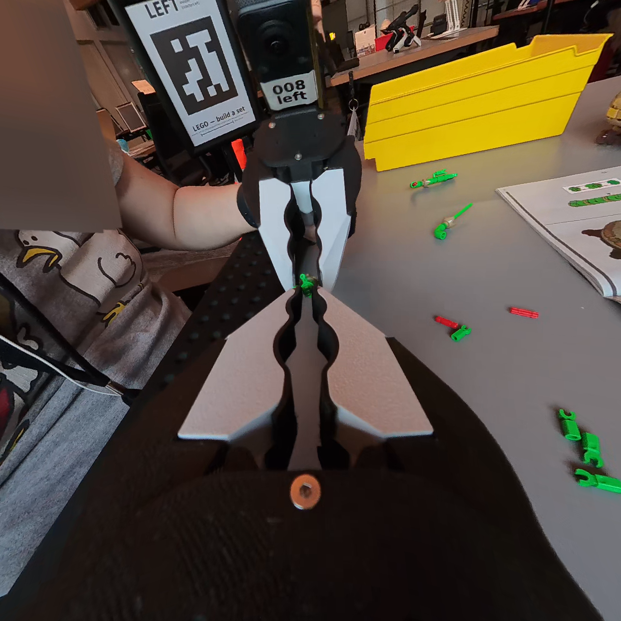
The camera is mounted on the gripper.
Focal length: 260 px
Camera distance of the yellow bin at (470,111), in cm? 37.7 centimetres
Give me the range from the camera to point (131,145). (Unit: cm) 410.8 centimetres
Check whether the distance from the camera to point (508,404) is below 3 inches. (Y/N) N
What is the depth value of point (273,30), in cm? 14.8 centimetres
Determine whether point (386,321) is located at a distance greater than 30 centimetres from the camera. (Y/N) N
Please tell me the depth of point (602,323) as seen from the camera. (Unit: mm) 169 millimetres
